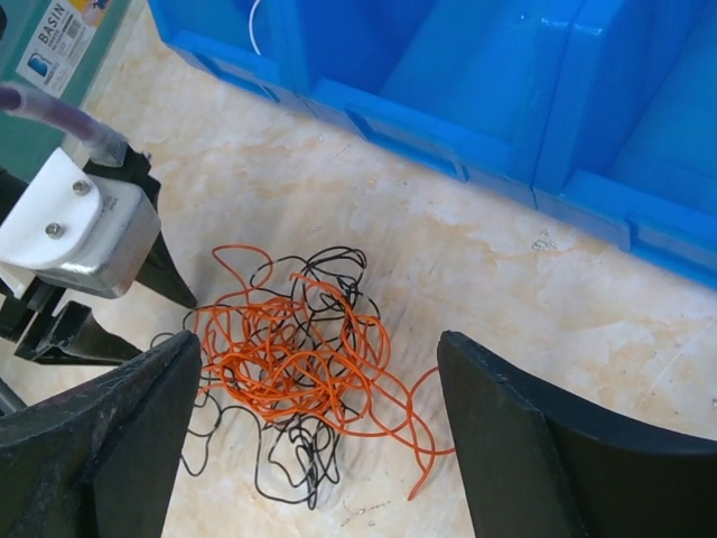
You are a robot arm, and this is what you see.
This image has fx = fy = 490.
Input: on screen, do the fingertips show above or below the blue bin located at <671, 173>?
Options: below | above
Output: below
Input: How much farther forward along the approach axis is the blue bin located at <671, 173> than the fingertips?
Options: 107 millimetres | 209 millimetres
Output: 107 millimetres
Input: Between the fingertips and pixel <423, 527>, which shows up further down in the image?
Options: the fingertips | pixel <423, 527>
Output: pixel <423, 527>
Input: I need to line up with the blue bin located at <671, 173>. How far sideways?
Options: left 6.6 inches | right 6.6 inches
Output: right 6.6 inches
